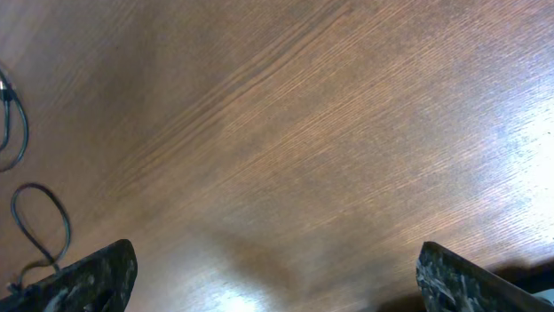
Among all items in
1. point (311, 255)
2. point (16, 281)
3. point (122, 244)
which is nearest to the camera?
point (122, 244)

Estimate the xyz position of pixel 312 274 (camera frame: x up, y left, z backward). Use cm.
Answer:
(-15.2, -4.6, -36.9)

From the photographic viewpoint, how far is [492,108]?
0.265m

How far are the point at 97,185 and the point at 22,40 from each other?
0.813 feet

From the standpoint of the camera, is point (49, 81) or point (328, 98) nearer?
point (328, 98)

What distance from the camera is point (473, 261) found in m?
0.302

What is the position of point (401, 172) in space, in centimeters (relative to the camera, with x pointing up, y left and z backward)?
(-1.7, -13.2, -30.4)

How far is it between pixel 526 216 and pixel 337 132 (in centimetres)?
19.8

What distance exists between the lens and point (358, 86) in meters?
0.299

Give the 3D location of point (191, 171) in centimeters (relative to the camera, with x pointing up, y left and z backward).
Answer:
(-2.1, 11.6, -39.3)

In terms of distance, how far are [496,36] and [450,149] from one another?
0.351 feet

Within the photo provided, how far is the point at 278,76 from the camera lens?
1.060ft

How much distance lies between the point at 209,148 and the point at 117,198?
196mm

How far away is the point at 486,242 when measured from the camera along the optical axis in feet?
0.964

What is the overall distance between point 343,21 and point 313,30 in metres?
0.031

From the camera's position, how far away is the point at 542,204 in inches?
10.63

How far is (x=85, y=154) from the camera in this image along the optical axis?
1.484ft

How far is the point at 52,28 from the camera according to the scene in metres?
0.414

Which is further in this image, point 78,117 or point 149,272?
point 149,272

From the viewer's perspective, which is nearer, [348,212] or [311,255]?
[348,212]

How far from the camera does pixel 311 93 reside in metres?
0.316

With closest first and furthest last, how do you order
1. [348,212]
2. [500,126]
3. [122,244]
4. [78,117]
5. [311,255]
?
[122,244] → [500,126] → [348,212] → [311,255] → [78,117]

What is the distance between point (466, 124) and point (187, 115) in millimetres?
315
